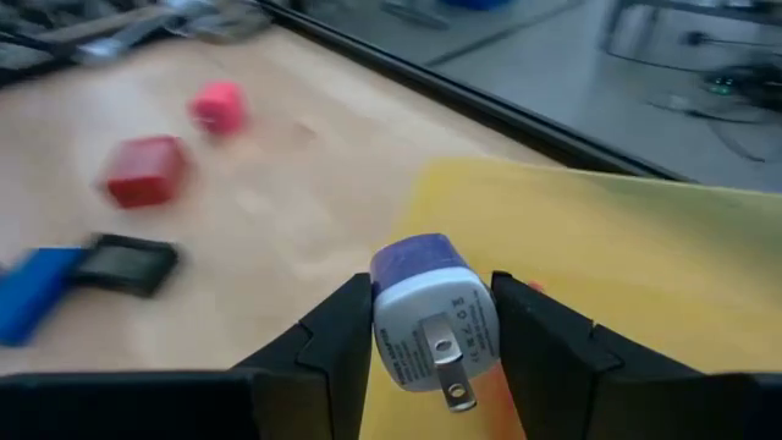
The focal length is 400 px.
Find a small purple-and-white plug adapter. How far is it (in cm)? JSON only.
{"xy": [425, 311], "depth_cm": 9.2}
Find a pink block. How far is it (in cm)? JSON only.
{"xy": [219, 106], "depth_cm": 35.0}
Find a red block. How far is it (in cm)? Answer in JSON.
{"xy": [146, 170], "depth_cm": 29.1}
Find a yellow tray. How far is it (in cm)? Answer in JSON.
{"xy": [612, 245], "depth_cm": 20.8}
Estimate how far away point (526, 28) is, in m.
2.658
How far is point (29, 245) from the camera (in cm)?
28.3
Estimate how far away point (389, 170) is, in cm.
30.9
